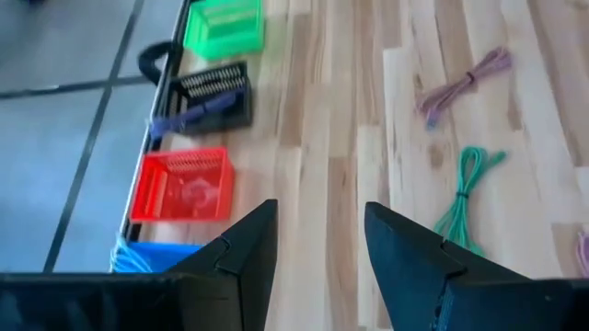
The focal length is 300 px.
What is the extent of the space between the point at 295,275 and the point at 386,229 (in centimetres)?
35.2

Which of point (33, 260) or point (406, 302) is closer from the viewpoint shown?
point (406, 302)

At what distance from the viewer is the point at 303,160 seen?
18.61 inches

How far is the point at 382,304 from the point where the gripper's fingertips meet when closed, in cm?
31.7

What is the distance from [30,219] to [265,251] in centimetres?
229.9

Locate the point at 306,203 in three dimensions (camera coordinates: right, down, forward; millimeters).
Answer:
(16, 53, 446)

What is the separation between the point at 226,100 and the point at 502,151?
431 mm

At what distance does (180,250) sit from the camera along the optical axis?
1.372 feet

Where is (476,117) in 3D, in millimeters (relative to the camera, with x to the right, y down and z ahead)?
(258, -73, 424)

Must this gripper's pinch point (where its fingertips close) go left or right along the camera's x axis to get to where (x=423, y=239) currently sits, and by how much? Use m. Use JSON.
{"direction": "right", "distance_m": 0.022}

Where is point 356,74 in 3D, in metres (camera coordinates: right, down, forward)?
(0.102, -0.160, 0.505)

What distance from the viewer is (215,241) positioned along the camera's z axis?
7.4 centimetres

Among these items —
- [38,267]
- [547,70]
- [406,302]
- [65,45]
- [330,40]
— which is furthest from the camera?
[65,45]

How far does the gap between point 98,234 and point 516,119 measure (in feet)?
6.034

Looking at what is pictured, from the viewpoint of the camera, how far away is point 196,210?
0.487 metres

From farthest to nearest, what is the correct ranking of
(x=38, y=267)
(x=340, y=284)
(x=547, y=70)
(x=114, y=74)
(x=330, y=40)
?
1. (x=114, y=74)
2. (x=38, y=267)
3. (x=330, y=40)
4. (x=547, y=70)
5. (x=340, y=284)

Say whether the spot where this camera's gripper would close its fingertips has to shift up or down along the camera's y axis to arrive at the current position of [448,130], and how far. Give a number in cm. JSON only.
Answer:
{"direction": "up", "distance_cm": 7.4}

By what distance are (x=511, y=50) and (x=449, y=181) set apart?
234 millimetres

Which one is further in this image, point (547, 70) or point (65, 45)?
point (65, 45)

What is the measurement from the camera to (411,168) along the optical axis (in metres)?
0.422

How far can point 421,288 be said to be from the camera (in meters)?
0.068

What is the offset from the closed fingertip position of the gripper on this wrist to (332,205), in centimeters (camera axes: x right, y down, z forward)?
(4.2, 3.5, 32.4)

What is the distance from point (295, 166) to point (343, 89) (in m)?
0.155

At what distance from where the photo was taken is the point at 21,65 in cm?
240.2

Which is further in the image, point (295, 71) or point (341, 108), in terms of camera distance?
point (295, 71)

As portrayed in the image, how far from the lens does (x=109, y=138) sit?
1.817 metres

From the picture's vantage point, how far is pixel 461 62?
462 mm
